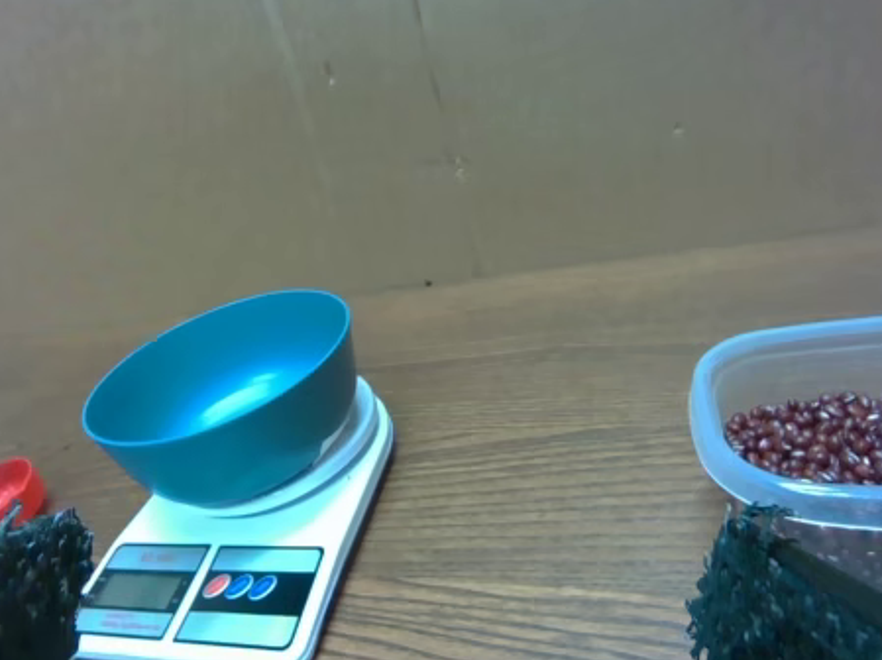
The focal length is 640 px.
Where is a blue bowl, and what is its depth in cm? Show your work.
Location: (236, 448)
Edge pixels: (116, 461), (350, 344)
Span in pixels = √((350 - 116)² + (461 - 344)²) = 262 px
True span ≈ 13.7 cm
Distance from the camera = focal length · true span / span in pixels = 640 · 13.7 / 262 = 33.5 cm
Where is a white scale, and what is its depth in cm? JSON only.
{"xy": [215, 582], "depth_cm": 33.7}
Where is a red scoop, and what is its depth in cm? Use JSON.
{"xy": [8, 484], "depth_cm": 49.0}
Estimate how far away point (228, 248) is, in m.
0.720
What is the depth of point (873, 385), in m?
0.297
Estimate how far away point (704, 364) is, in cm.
30.1
